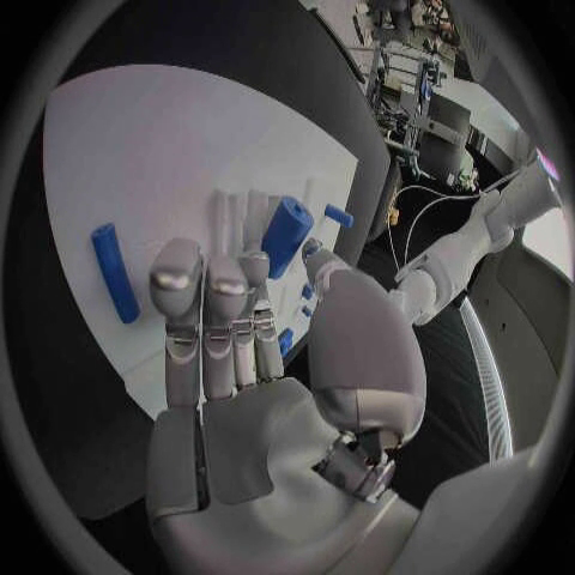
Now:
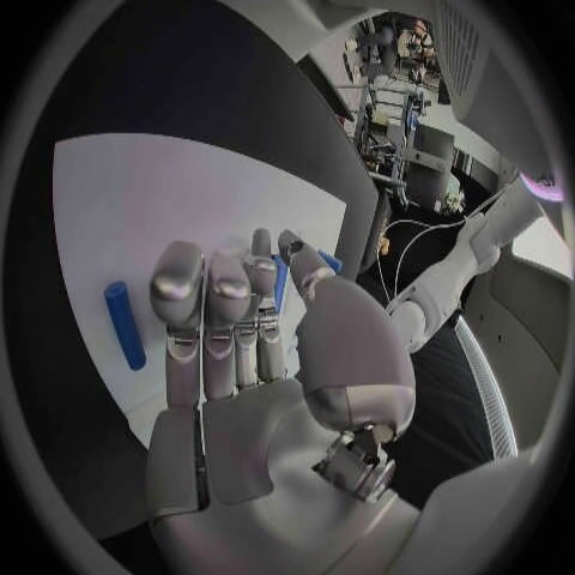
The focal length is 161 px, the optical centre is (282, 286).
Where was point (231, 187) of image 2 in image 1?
[233, 120]
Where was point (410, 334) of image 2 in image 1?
[420, 306]
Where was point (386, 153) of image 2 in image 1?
[398, 120]
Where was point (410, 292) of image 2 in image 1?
[421, 261]
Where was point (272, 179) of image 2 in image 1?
[279, 116]
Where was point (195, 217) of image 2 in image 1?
[193, 150]
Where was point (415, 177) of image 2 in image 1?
[428, 148]
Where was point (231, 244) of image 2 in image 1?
[233, 184]
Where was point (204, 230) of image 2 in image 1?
[202, 165]
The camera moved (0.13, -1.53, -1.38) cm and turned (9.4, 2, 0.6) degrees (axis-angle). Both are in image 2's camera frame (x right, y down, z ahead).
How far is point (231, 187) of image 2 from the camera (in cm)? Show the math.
Match in image 1: (233, 120)
Lens distortion: too large to triangulate
Depth by eye ≈ 11.3 cm
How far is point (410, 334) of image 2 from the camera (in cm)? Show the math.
Match in image 1: (420, 306)
Lens distortion: too large to triangulate
Depth by eye ≈ 26.1 cm
